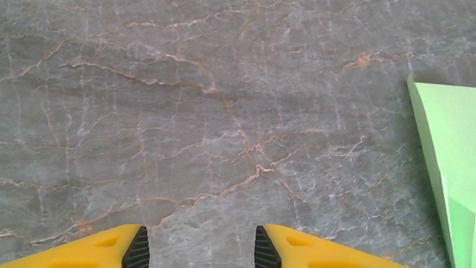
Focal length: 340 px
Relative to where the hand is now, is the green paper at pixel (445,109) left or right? For the green paper at pixel (445,109), it's right.
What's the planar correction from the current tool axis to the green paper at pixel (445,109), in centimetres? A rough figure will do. You'd move 22 centimetres to the right and 5 centimetres down.
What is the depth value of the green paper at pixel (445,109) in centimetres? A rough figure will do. Around 30 centimetres.
